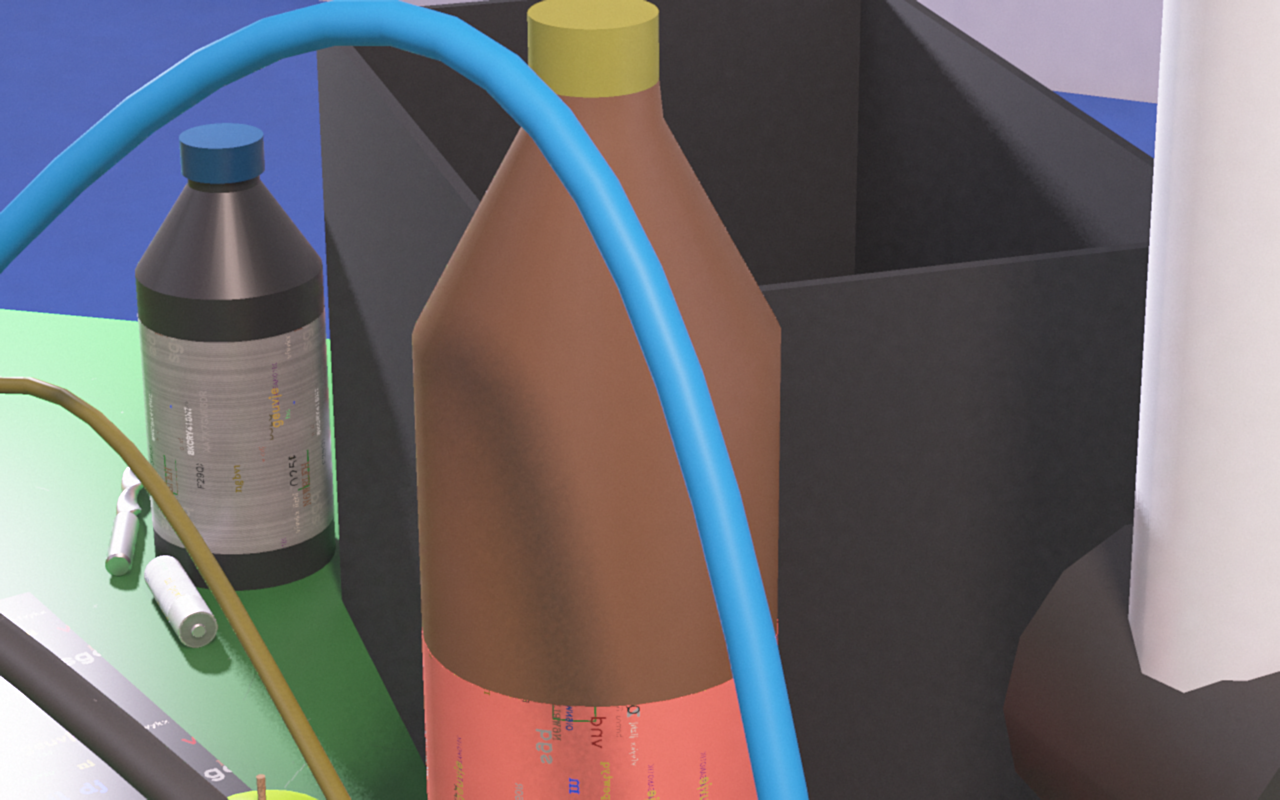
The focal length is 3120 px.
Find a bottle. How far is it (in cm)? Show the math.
Pixel: (237, 369)
Opposite edges: (220, 123), (246, 590)
Apparent size = sqrt((246 - 220)^2 + (590 - 123)^2) = 468 px
Real size ≈ 17.1 cm
Distance from the camera = focal length * real size / apparent size = 3120 * 17.1 / 468 = 114.0 cm
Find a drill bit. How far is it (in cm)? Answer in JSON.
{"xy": [124, 527], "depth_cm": 117.5}
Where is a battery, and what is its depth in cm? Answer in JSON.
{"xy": [180, 602], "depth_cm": 110.7}
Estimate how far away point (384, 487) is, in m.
1.03
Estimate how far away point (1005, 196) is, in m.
1.00
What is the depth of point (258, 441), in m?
1.13
